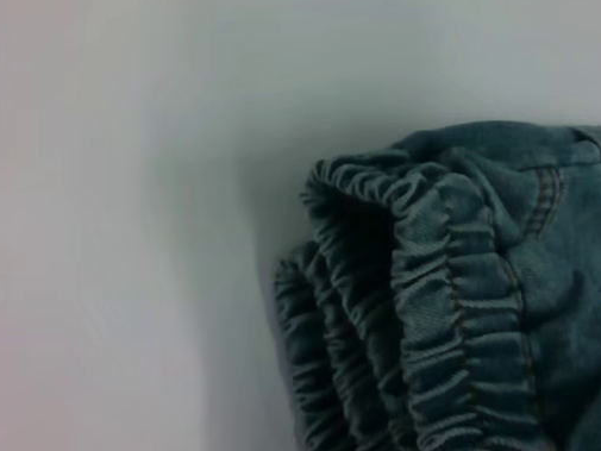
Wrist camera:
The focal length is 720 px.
- Depth estimate for the spot at column 131, row 237, please.
- ~7.8in
- The spot at column 152, row 49 from the spot at column 131, row 237, distance?
- ~2.5in
- Find the distance between the spot at column 31, row 243 and the camera.
- ~7.2in
- does the spot at column 152, row 49 sit closer to the lens than the spot at column 160, row 394 does
Write 1 for yes and 0 for no.
- 0
- Report the depth value at the spot at column 280, row 362.
- ~8.3in
